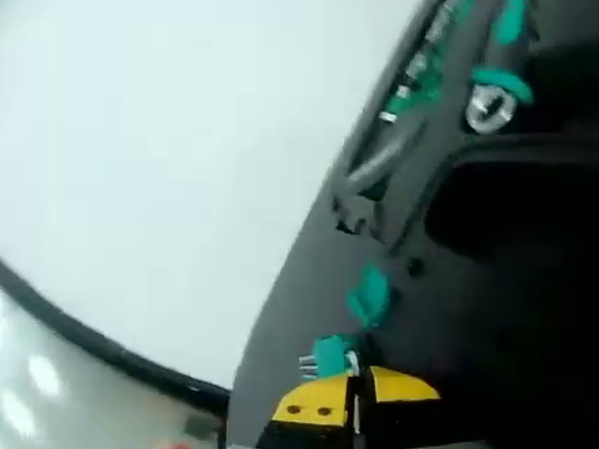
the white table at (152, 137) depth value: 43.3 cm
point (384, 113) camera range: 18.6 cm
nearer item, point (363, 82) vs point (427, 356): Point (427, 356)
the white table at (152, 137)–point (299, 328) distance: 39.3 cm
farthest of point (113, 273) and point (299, 328): Point (113, 273)
